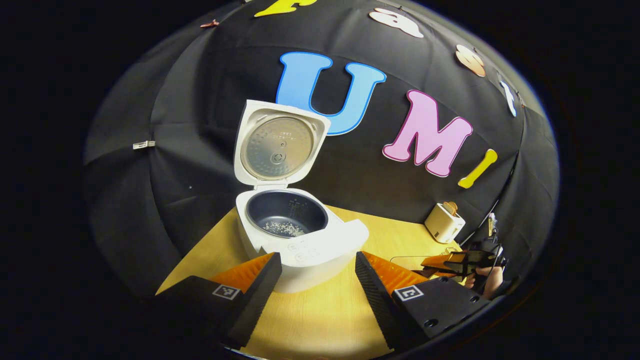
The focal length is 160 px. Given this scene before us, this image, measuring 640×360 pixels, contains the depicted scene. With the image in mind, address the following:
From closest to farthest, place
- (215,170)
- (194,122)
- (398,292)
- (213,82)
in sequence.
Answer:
(398,292) < (213,82) < (194,122) < (215,170)

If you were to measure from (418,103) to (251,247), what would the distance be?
65.3 cm

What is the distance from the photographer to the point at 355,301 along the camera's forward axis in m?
0.299

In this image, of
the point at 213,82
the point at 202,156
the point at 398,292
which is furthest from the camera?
the point at 202,156

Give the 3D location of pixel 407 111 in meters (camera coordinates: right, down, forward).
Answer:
(0.288, -0.275, 0.426)

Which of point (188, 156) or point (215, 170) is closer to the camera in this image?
point (188, 156)

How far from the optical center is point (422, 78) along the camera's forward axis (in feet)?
1.123

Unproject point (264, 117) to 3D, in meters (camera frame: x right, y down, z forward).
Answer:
(-0.127, -0.172, 0.319)

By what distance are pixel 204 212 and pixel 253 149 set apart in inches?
20.77

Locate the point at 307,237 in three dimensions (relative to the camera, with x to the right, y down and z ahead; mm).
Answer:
(-23, 106, 264)

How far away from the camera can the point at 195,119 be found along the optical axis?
1.442 ft

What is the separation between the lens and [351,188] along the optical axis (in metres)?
0.635

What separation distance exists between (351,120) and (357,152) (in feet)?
0.426

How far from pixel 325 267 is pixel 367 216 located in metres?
0.504

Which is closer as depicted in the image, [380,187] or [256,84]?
[256,84]

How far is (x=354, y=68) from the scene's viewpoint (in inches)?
14.12

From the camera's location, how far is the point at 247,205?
347mm

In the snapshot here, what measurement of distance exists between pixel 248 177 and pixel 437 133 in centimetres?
65.8

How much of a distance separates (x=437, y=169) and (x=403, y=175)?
0.548ft

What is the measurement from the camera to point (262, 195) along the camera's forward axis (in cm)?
41.8

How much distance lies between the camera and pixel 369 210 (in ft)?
2.292

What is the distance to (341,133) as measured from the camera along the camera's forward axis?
0.493 metres
